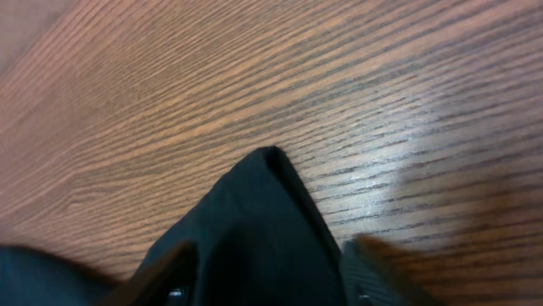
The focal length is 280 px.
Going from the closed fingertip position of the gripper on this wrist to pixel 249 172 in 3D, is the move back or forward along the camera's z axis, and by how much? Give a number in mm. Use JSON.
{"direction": "forward", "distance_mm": 24}

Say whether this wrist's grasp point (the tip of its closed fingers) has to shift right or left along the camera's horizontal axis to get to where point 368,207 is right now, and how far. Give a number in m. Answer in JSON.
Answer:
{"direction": "right", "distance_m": 0.037}

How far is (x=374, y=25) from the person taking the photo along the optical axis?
0.109m

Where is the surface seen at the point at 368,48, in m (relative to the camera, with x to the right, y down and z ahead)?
(0.039, -0.041, 0.109)

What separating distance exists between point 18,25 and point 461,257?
0.358m

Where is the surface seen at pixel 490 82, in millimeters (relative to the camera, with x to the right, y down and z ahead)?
(72, -22, 88)

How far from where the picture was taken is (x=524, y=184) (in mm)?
81

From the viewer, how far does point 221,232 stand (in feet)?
0.400

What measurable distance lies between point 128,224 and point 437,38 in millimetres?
177

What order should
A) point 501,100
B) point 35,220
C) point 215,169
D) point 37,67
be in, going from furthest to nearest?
1. point 37,67
2. point 35,220
3. point 215,169
4. point 501,100

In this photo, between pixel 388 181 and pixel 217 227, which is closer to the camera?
pixel 388 181

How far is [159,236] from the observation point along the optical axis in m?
0.148

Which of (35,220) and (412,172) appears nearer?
(412,172)

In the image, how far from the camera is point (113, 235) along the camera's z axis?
0.546 feet

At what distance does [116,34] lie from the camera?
0.194 metres

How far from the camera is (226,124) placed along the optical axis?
137mm

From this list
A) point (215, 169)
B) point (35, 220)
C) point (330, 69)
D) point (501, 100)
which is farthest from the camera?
point (35, 220)

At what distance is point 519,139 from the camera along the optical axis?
8.3cm

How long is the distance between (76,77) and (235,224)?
0.612 ft

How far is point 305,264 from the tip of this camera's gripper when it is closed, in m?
0.018

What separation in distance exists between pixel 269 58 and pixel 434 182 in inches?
3.41

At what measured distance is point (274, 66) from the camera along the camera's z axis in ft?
0.420

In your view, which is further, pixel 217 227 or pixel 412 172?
pixel 217 227

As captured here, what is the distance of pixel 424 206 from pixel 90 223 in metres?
0.193

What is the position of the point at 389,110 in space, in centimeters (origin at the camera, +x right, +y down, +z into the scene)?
(4.5, -1.5, 10.2)

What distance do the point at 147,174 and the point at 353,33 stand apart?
5.14 inches

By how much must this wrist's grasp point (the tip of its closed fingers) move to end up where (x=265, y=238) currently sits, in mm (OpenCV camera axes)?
(-1, 0, 17)
